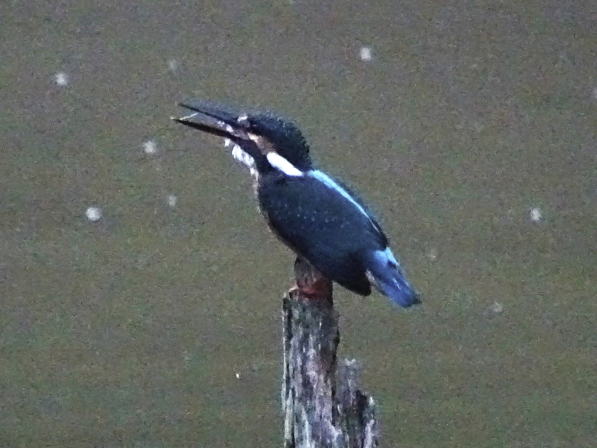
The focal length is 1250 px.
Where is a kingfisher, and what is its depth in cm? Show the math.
Pixel: (305, 201)
Endpoints: (194, 99), (407, 305)
Size in pixels = √((407 − 194)² + (305 − 99)²) = 296 px
Actual size ≈ 15.1 cm
Depth = focal length × actual size ÷ size in pixels = 1250 × 15.1 ÷ 296 = 63.8 cm
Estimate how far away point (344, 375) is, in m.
0.617
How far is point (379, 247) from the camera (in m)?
0.635
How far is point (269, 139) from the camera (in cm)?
63.5
